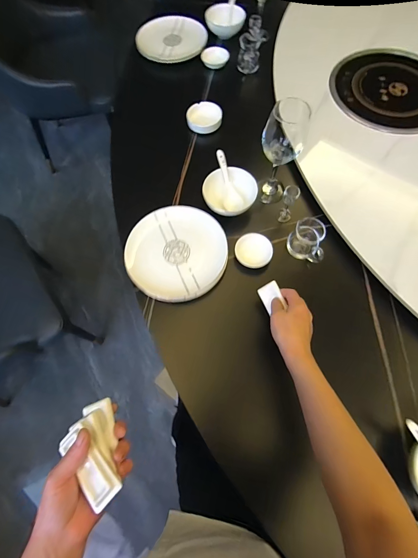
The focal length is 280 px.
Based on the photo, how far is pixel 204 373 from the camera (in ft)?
2.709

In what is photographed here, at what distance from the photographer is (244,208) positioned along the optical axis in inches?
23.61

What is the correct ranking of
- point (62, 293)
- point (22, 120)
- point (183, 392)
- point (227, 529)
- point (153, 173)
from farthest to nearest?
point (22, 120)
point (62, 293)
point (183, 392)
point (153, 173)
point (227, 529)

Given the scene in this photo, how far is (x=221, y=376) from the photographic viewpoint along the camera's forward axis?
2.697 feet

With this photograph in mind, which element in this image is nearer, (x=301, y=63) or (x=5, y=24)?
(x=301, y=63)

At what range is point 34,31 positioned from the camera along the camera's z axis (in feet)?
4.808

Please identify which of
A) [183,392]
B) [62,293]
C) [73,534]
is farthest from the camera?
[62,293]

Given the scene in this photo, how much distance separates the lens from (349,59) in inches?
30.00

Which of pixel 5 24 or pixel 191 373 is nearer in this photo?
pixel 191 373

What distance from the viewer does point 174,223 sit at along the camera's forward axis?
593 millimetres

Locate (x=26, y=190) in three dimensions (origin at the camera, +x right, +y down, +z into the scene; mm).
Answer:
(-1018, -494, 1585)

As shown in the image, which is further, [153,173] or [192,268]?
[153,173]

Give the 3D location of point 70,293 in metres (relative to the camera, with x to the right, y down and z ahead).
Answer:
(-0.642, 0.065, 1.313)

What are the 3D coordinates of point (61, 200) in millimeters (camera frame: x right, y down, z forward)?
(-827, -441, 1594)

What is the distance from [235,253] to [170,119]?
40.9cm

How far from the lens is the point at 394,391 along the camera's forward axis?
490 mm

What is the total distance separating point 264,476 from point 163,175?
2.688ft

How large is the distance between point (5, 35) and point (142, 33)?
3.756ft

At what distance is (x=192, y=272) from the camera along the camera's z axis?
0.558 metres

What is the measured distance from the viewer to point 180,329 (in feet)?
2.693

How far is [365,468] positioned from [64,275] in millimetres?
1338

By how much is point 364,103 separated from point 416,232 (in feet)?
1.217

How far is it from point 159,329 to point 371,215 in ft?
1.962
